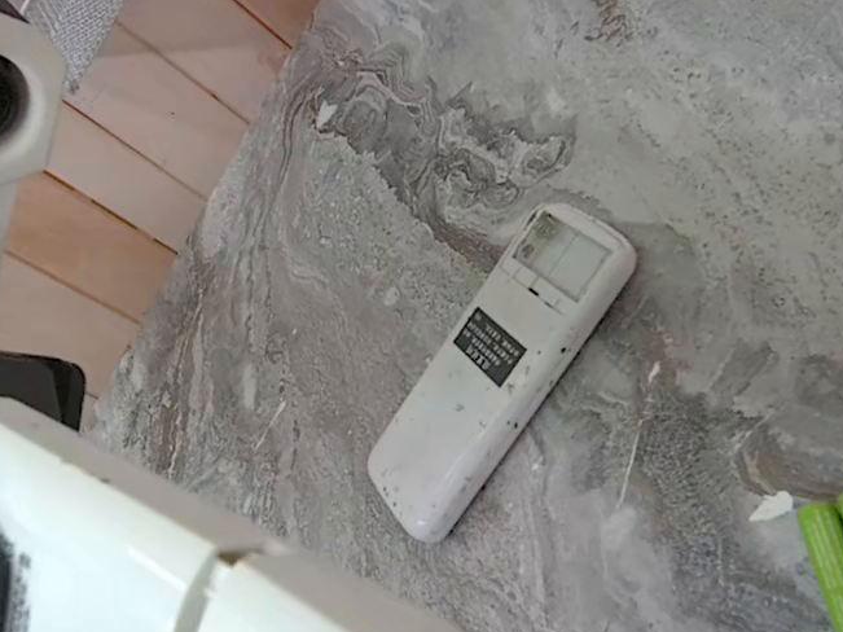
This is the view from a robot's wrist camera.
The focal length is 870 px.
Q: Actual length of the white remote, please.
[A] 13 cm
[B] 19 cm
A: [A]
Q: How far into the scene is the white remote, counting from the camera?
[A] 34 cm
[B] 51 cm
A: [A]
